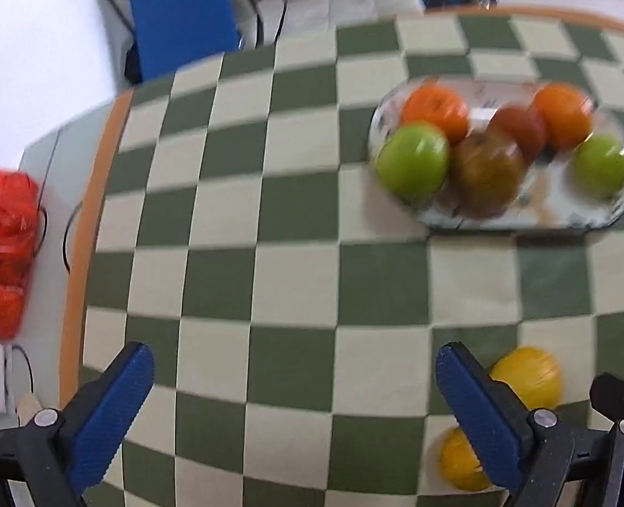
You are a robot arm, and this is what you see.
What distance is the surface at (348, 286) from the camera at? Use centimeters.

29.8 cm.

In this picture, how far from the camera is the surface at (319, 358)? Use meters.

0.288 m.

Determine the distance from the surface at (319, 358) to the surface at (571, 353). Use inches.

8.9 in.

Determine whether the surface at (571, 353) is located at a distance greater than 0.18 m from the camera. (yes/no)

Yes.

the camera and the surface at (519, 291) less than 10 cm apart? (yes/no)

No.

